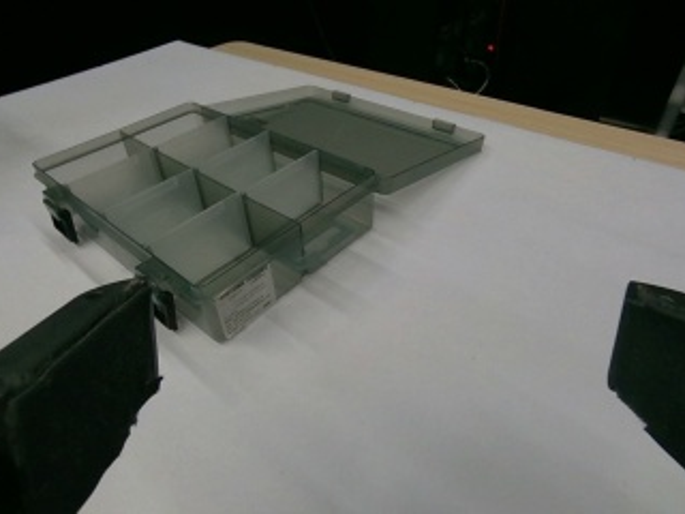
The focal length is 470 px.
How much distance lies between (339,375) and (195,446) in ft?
0.23

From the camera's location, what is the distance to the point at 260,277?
234mm

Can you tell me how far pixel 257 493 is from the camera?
0.580 ft

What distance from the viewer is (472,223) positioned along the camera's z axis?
301mm

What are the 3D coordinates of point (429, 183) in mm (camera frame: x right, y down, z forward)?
(63, -54, 342)

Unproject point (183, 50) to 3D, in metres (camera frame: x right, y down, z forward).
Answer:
(-0.219, -0.284, 0.633)

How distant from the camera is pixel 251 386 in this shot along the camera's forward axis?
0.21 m

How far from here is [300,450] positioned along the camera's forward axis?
7.46 inches

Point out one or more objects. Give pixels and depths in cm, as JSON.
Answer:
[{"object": "white label", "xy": [242, 300], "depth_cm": 23.2}]

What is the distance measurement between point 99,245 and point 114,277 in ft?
0.12

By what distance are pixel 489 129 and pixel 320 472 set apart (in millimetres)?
324

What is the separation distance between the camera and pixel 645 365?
3.01 inches

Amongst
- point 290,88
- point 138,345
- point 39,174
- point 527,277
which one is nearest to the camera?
point 138,345

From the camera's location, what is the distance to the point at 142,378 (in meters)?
0.08

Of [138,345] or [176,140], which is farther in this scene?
[176,140]

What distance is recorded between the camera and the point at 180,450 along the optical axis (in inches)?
7.57

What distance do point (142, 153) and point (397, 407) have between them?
0.775 feet
